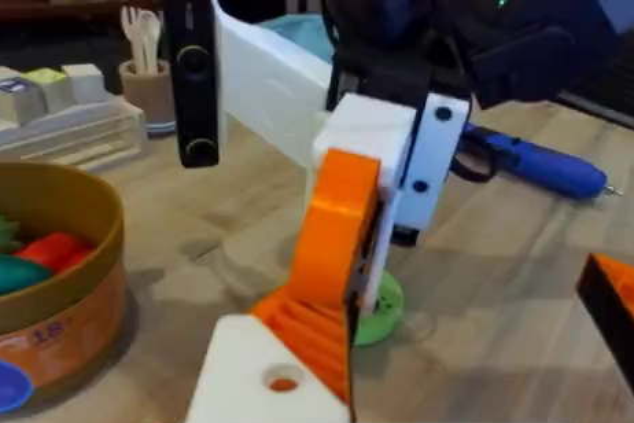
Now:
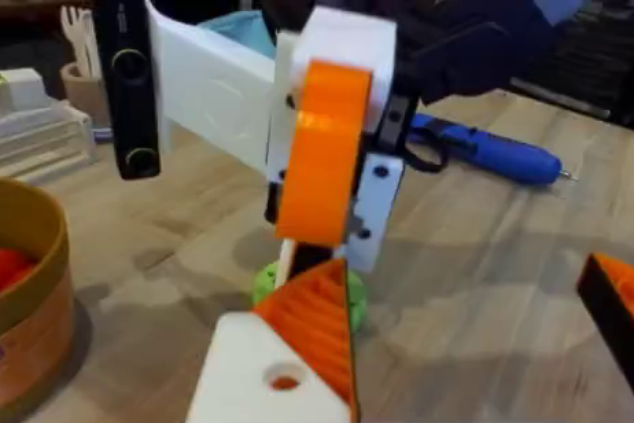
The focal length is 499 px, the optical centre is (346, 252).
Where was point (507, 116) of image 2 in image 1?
[550, 128]
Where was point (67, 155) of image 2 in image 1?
[121, 148]
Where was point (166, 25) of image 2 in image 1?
[228, 24]
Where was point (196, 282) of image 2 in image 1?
[239, 275]
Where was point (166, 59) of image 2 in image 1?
[227, 57]
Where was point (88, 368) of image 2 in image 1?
[134, 351]
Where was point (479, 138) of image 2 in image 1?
[522, 148]
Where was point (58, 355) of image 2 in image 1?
[108, 335]
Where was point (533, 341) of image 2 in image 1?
[570, 354]
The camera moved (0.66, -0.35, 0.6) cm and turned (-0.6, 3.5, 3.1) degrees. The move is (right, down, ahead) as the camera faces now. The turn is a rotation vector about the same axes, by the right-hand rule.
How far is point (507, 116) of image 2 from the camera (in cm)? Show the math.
In image 1: (550, 128)
Lens distortion: small
Corrected for the turn = (550, 128) rotated by (0.6, -3.5, -3.1) degrees = (509, 115)
Shift in x = 509 - 507 = 2 px, too small to triangulate
Estimated depth ≈ 81.8 cm
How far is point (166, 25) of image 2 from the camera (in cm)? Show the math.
In image 1: (228, 24)
Lens distortion: small
Corrected for the turn = (228, 24) rotated by (0.6, -3.5, -3.1) degrees = (182, 21)
Shift in x = 182 - 166 = 16 px
Pixels from centre = 182 - 346 = -164 px
Depth = (focal length · move right - pixels from centre · move ahead) / shift = (499 · 0.66 - (-164) · 0.6) / 16 = (329.34 - (-98.4)) / 16 = 427.74 / 16 = 26.7 cm
